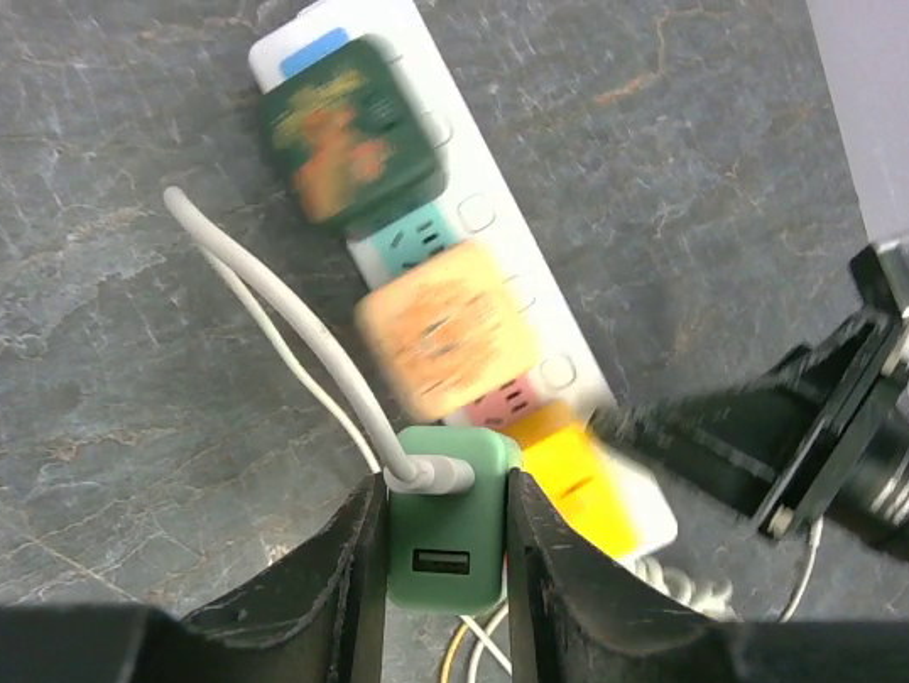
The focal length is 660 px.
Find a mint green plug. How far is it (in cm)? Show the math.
Pixel: (445, 540)
Opposite edges: (435, 611), (463, 427)
Size in the image = √((463 - 435)² + (611 - 427)²) = 186 px
Actual size ≈ 3.9 cm
Depth = focal length × actual size / size in the image = 660 × 3.9 / 186 = 13.8 cm
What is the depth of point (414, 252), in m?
0.31
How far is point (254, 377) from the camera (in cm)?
30.3
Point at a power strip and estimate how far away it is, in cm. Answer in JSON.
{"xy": [475, 207], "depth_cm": 31.2}
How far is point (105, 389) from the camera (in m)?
0.27
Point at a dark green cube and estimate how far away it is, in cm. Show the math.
Pixel: (348, 142)
Opposite edges: (303, 69), (392, 221)
Size in the image = √((392 - 303)² + (221 - 69)²) = 176 px
Actual size ≈ 7.3 cm
Depth = focal length × actual size / size in the image = 660 × 7.3 / 176 = 27.4 cm
